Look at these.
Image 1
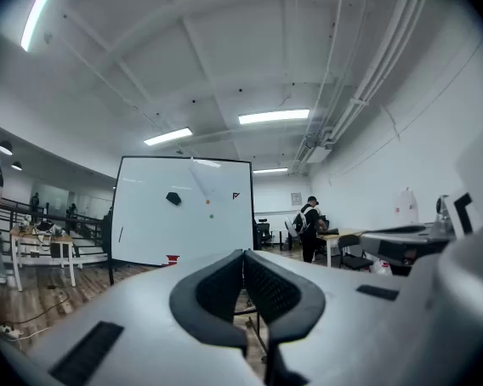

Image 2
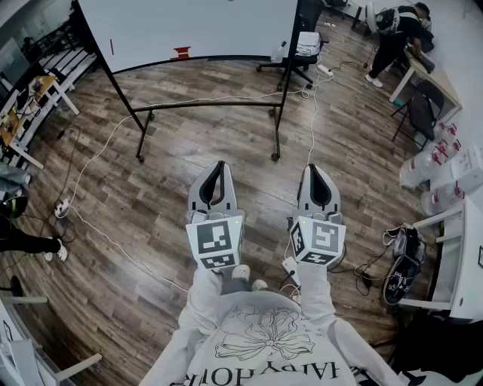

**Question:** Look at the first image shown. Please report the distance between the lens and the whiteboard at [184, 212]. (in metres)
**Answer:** 0.99 meters

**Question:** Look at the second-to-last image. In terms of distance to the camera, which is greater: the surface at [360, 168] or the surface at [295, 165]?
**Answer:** The surface at [295, 165]

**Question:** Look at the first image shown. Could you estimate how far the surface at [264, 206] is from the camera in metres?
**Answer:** 5.72 meters

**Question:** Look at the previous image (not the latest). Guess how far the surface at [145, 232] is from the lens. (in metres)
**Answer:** 0.88 meters

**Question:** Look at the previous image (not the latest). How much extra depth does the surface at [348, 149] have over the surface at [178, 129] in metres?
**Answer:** 0.41 meters

